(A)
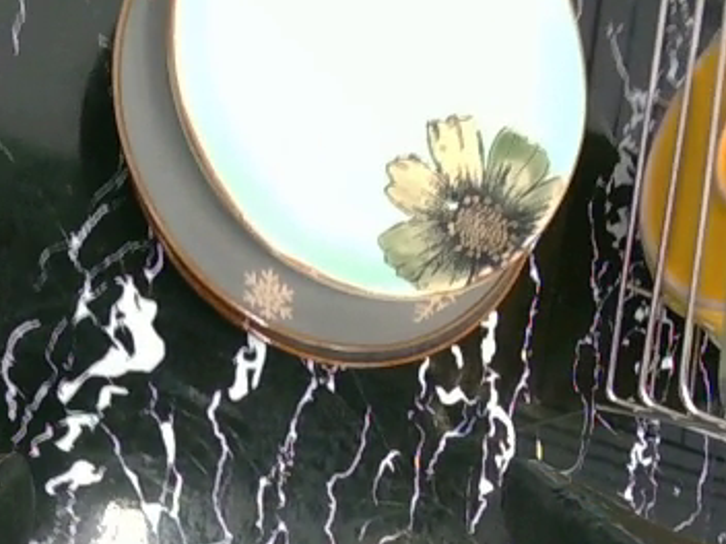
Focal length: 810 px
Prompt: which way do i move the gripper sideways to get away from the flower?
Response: Left

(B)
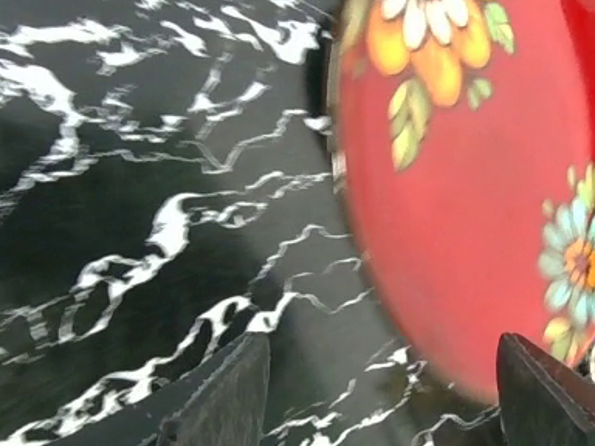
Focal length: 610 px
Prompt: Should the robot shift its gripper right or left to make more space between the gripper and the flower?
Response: Left

